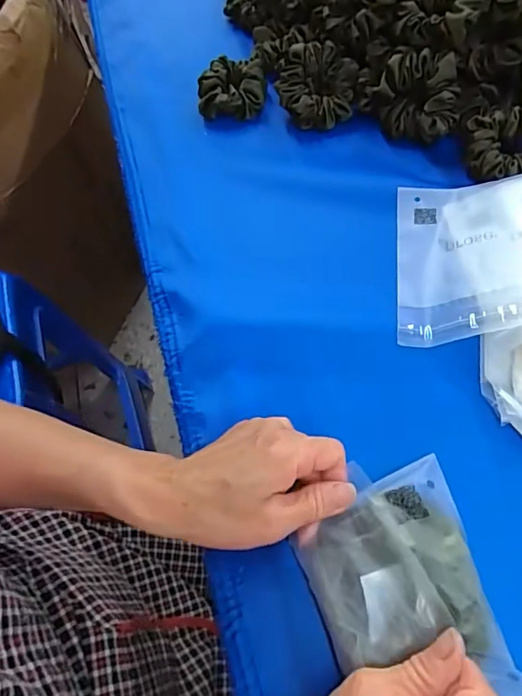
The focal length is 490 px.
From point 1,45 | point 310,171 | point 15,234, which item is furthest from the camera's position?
point 15,234

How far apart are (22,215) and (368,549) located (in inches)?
34.74

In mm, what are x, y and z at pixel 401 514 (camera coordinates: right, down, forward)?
(85, 97, 301)

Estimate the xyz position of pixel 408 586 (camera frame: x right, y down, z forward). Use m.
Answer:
(0.081, 0.128, 0.279)

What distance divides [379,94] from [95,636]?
54.3 centimetres

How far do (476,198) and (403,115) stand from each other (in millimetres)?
125

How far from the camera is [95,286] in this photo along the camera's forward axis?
110.1 centimetres

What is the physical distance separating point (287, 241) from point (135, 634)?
0.338m

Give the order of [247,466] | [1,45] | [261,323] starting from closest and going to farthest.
[247,466]
[261,323]
[1,45]

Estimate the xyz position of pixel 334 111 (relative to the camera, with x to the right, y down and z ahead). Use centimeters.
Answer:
(8.2, -26.6, 51.2)

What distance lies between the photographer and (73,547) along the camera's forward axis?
452mm

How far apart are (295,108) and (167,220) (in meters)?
0.189

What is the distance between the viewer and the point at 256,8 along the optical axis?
1.969 ft

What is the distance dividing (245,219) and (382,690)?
375 millimetres

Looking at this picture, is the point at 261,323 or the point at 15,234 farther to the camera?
the point at 15,234

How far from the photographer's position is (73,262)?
3.397 feet

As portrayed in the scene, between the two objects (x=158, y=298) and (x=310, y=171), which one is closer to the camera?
(x=158, y=298)

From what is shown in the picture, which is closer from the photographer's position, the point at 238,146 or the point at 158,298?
the point at 158,298

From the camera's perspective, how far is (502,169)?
437 millimetres

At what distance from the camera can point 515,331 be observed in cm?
34.1

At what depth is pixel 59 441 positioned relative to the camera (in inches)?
13.10

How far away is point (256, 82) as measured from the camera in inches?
20.93

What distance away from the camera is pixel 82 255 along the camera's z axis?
3.392ft
